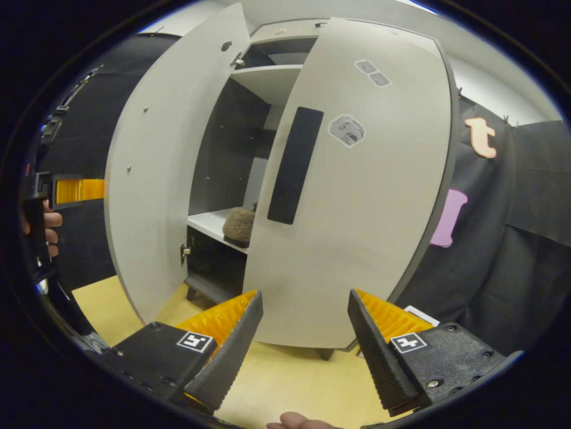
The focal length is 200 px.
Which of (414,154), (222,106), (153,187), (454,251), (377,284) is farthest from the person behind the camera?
(454,251)

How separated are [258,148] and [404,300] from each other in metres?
1.049

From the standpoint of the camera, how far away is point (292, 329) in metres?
0.285

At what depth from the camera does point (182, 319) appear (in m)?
0.428

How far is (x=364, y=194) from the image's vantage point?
0.213m

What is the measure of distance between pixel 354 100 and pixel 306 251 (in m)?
0.231

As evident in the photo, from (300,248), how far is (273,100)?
582 mm

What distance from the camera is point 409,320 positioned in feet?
0.244

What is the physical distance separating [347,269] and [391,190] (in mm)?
133

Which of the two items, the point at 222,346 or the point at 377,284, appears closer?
the point at 222,346

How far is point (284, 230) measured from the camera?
23.8cm

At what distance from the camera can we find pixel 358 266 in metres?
0.235

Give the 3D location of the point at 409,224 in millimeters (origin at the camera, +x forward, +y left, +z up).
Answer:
(210, -162, -15)

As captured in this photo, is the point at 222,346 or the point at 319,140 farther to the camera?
the point at 319,140

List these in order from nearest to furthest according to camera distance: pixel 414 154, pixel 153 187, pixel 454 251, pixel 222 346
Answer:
pixel 222 346, pixel 414 154, pixel 153 187, pixel 454 251

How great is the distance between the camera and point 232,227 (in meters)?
0.347

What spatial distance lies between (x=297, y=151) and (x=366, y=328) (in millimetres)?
196

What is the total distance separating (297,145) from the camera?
19.8 cm

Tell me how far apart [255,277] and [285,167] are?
0.179 m

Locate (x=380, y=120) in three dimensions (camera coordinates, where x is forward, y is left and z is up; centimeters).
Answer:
(18.7, -11.5, 13.4)

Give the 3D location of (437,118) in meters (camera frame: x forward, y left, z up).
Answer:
(0.164, -0.203, 0.154)

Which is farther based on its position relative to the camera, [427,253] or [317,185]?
[427,253]

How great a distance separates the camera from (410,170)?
0.638 feet
